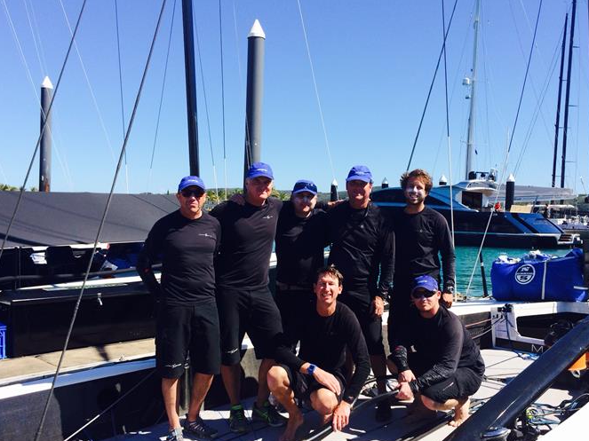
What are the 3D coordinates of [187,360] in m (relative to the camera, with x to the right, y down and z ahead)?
(-0.82, 1.09, 4.18)

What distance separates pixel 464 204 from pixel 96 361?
112 ft

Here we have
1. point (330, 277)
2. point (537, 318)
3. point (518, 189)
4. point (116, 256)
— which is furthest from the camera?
point (518, 189)

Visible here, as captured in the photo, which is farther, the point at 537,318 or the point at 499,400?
the point at 537,318

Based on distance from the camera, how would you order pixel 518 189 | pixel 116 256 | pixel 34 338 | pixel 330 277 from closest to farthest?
pixel 330 277
pixel 34 338
pixel 116 256
pixel 518 189

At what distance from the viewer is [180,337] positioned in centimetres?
360

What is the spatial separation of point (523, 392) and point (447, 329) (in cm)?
150

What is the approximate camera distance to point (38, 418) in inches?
133

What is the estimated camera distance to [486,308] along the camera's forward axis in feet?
20.1

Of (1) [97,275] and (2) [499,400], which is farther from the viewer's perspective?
(1) [97,275]

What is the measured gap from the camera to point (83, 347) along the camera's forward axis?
5.27 m

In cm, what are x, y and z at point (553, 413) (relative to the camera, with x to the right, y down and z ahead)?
(189, 141, 386)

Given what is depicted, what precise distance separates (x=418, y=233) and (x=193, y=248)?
5.62ft

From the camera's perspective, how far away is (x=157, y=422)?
4055 millimetres

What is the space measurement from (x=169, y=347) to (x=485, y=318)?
3913 millimetres

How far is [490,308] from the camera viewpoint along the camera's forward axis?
6.13 metres

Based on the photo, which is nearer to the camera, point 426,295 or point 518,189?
point 426,295

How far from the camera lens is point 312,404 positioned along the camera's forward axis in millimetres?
3540

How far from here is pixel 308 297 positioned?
157 inches

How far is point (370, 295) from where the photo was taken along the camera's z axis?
4.07 metres

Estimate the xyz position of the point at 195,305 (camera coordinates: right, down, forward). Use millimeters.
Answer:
(-667, 573, 3637)

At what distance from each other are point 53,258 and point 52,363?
2.68 meters

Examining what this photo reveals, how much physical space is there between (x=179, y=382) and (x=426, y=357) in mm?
1870
